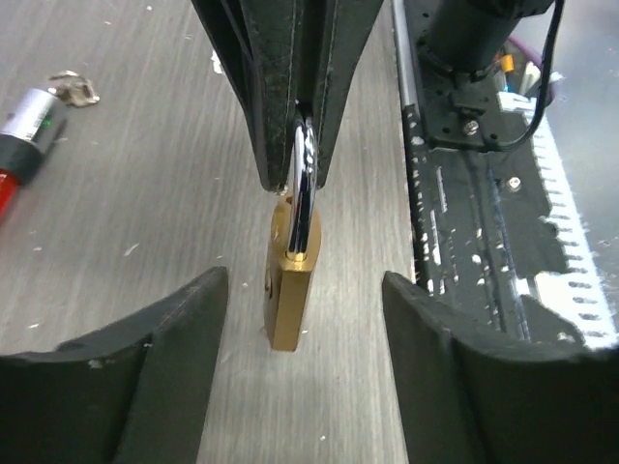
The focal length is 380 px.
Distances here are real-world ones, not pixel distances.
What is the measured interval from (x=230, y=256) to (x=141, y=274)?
0.051 m

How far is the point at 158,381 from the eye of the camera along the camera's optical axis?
81mm

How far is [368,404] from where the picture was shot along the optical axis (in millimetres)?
207

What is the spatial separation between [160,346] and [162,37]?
30.0cm

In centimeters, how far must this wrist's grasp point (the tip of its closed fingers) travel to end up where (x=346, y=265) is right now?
9.5

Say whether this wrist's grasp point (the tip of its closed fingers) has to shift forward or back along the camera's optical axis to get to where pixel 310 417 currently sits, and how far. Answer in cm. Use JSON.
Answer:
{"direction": "forward", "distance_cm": 5.0}

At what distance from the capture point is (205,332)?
0.117 metres

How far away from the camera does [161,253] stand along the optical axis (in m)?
0.225

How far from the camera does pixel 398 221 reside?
262 mm

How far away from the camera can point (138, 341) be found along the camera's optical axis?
7.6 cm

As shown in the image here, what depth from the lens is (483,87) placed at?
1.053 ft

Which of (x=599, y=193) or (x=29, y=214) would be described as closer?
(x=29, y=214)

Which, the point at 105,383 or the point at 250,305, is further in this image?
the point at 250,305

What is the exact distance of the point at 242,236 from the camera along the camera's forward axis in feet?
0.782

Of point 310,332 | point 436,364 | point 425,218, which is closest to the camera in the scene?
point 436,364

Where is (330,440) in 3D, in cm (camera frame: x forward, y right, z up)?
(19.6, 1.1, -10.8)

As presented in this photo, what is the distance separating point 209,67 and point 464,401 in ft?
0.980

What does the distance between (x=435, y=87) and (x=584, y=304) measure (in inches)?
7.75

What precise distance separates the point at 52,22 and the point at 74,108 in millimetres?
91

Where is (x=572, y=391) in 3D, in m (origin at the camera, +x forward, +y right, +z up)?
(0.047, 0.033, -0.020)

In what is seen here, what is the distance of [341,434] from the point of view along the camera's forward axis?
198 millimetres

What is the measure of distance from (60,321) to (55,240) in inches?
1.94

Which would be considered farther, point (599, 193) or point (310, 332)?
point (599, 193)

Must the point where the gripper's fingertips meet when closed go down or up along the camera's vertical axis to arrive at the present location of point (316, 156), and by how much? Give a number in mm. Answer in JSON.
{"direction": "up", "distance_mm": 39}

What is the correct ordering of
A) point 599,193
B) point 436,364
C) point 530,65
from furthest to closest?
1. point 530,65
2. point 599,193
3. point 436,364

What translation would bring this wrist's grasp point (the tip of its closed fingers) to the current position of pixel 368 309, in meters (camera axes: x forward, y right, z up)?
(0.081, 0.038, -0.029)

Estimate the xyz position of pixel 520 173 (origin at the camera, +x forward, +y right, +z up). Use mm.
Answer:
(296, 166, 47)
